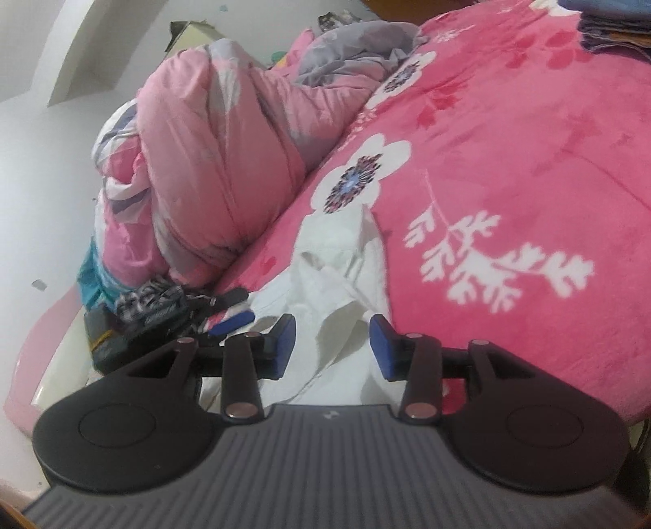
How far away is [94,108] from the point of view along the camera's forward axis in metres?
1.987

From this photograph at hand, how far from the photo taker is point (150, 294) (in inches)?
28.11

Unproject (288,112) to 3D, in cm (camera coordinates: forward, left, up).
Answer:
(66.2, 10.2, 33.5)

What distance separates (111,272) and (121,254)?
9.0 centimetres

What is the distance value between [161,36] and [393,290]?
10.748 ft

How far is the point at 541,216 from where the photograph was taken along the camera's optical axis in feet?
0.554

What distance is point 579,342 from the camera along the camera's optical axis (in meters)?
0.110

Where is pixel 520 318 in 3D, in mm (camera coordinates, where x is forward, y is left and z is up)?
(147, -108, -37)

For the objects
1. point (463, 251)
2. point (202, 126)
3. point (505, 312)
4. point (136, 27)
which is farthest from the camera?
point (136, 27)

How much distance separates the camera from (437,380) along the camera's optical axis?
2.67 inches

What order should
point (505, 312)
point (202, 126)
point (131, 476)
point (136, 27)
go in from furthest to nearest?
point (136, 27), point (202, 126), point (505, 312), point (131, 476)

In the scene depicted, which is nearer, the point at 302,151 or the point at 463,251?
the point at 463,251

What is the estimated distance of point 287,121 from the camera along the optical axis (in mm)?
666

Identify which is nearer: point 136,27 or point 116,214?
point 116,214

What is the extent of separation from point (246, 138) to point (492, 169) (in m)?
0.540

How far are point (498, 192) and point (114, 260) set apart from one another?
0.873 m

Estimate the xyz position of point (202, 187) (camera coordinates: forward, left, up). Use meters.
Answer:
(0.599, 0.275, 0.143)

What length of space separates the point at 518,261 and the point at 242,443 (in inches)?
7.31

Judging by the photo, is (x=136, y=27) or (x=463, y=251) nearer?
(x=463, y=251)

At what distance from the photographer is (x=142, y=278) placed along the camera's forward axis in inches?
28.27

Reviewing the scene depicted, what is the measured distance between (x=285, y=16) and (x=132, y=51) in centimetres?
164.3

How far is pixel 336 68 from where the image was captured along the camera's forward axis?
73.4 centimetres

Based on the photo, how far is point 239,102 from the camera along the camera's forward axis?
1.945ft
